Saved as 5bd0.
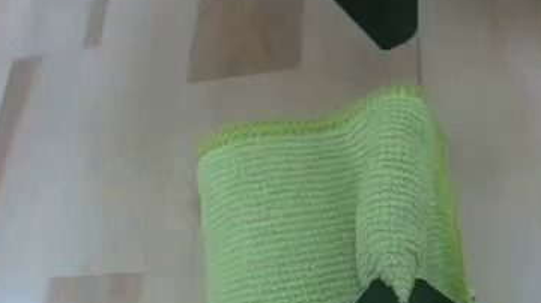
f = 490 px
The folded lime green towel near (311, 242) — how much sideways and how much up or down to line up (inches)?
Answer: left by 0.8 in, then up by 0.2 in
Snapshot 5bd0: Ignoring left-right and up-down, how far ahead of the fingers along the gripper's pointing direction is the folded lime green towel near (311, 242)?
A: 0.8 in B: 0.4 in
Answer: A: 0.8 in
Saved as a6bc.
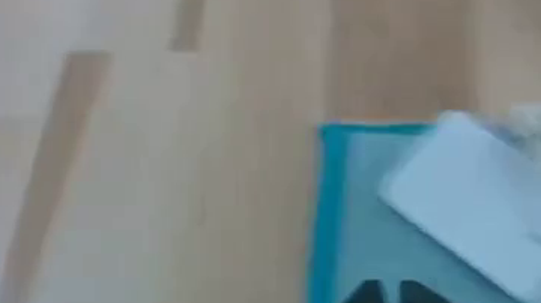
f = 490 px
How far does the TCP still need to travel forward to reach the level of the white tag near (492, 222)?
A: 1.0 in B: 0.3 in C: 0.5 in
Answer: A: 1.0 in
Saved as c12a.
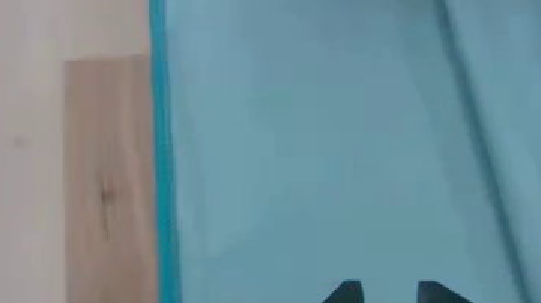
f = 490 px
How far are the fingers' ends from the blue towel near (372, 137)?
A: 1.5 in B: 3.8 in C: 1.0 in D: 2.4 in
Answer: B: 3.8 in
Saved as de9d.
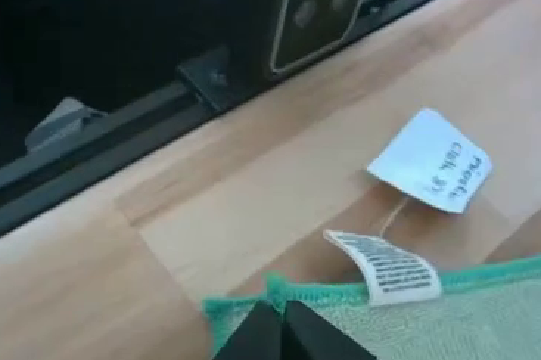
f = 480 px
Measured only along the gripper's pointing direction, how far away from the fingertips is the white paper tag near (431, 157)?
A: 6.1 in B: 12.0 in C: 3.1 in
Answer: C: 3.1 in
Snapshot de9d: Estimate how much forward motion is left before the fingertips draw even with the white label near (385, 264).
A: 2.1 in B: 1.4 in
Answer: B: 1.4 in
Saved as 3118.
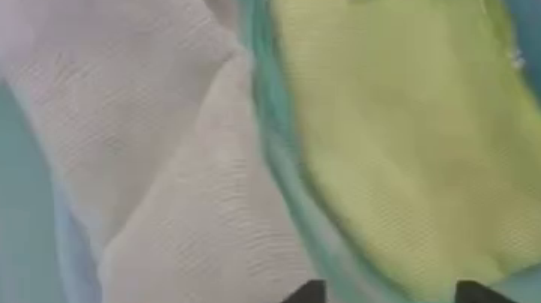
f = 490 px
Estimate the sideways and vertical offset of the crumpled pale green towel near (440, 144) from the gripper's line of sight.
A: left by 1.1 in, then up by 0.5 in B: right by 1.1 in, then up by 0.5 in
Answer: B: right by 1.1 in, then up by 0.5 in
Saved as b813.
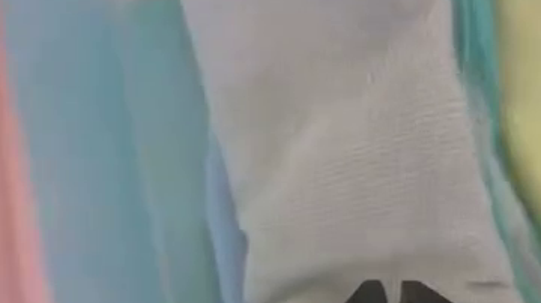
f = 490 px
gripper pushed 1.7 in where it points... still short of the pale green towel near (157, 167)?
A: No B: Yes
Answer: B: Yes
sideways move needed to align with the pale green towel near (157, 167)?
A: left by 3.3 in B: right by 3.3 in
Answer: A: left by 3.3 in
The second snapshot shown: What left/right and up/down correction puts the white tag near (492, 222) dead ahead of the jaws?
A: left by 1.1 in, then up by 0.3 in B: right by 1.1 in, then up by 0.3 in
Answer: B: right by 1.1 in, then up by 0.3 in
